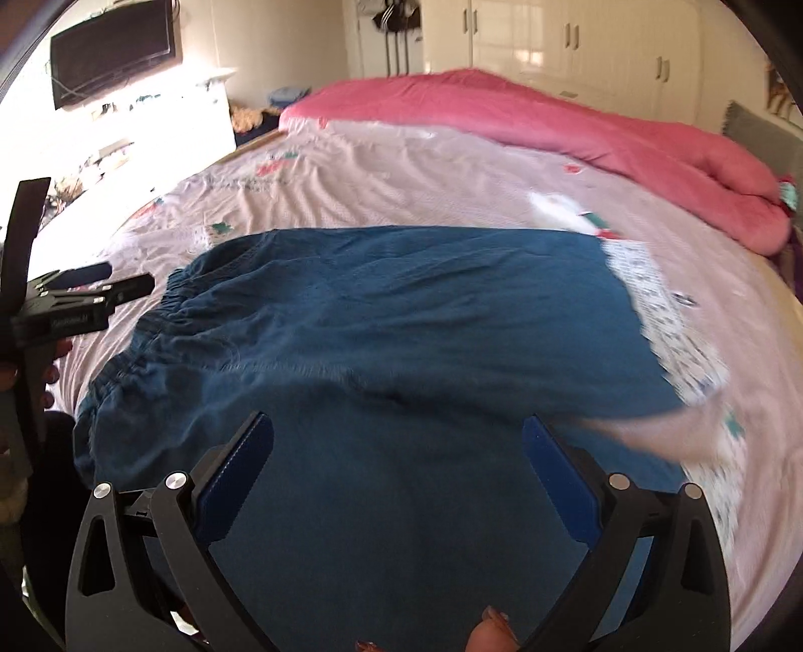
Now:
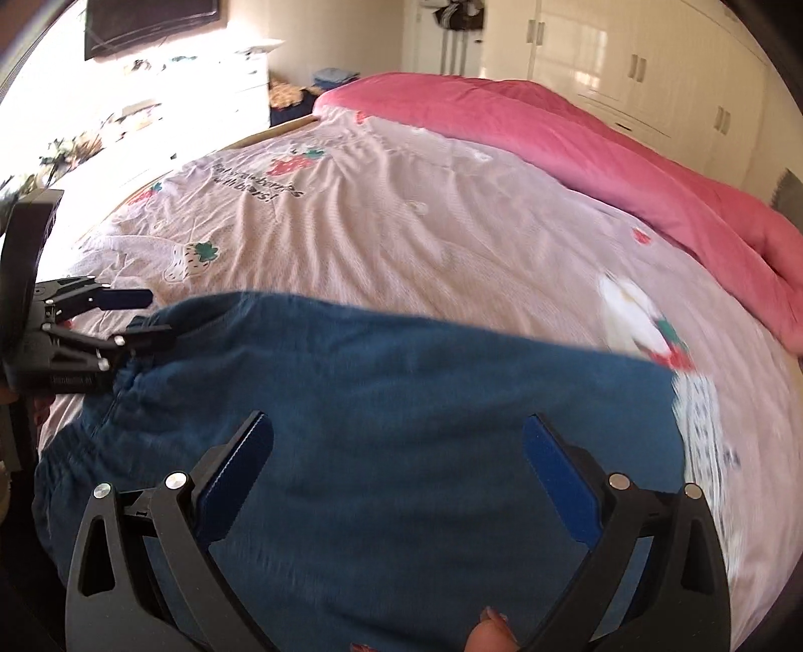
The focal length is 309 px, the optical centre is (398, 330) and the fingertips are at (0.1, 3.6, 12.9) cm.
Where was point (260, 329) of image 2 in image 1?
[280, 249]
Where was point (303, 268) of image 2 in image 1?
[303, 221]
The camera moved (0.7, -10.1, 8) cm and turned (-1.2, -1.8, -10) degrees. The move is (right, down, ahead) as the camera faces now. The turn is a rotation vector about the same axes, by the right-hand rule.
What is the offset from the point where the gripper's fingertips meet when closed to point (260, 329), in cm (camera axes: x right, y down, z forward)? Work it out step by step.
In image 1: (280, 249)
Lens distortion: too large to triangulate
Estimated depth ≈ 19.9 cm
Right of the camera ≈ -9.6 cm
Down from the camera ≈ 0.0 cm
From the fingertips = (right, down, depth) - fingertips = (-9.6, 0.0, 19.9) - (0.1, 3.6, 12.9) = (-9.7, -3.6, 7.0) cm
Between the fingers? no
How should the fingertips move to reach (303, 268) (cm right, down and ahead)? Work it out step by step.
In image 1: (303, 221)
Lens distortion: too large to triangulate
Estimated depth ≈ 26.8 cm
Right of the camera ≈ -8.7 cm
Down from the camera ≈ -5.7 cm
From the fingertips = (right, down, depth) - fingertips = (-8.7, -5.7, 26.8) - (0.1, 3.6, 12.9) = (-8.8, -9.3, 13.9) cm
Between the fingers? no
